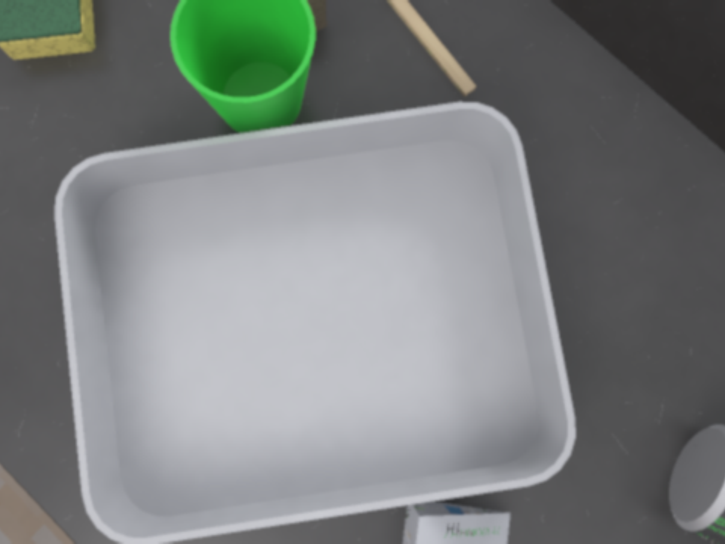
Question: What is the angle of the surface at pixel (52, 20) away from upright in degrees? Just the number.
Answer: 90

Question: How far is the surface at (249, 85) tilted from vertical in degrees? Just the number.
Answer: 90

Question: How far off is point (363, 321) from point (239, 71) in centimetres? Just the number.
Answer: 21.5

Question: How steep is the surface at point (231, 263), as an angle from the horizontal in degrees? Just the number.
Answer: 0

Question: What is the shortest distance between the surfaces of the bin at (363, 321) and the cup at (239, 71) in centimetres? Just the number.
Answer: 1.0

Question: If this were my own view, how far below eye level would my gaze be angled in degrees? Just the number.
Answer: 82

